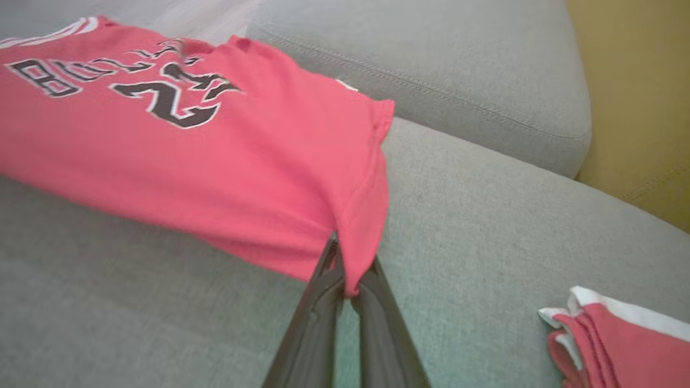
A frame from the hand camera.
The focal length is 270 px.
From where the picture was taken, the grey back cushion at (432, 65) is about 34.8cm away.
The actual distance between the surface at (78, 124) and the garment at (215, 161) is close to 9.3cm.
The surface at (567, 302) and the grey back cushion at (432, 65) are 31.4cm apart.
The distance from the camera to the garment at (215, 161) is 15.6cm.
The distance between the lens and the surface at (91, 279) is 13.5cm.
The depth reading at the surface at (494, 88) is 34.3cm.
